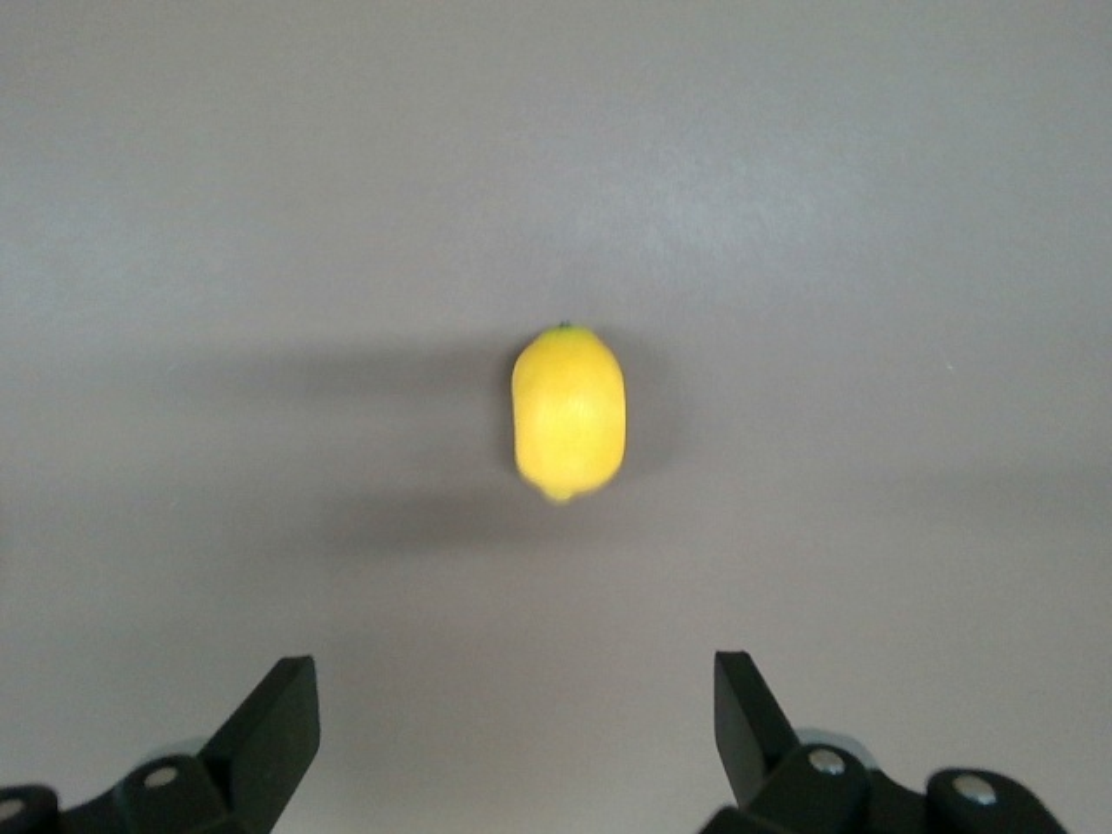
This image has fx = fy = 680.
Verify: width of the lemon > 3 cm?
yes
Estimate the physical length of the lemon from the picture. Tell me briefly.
around 8.6 cm
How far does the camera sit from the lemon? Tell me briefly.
I'd estimate 31.8 cm.
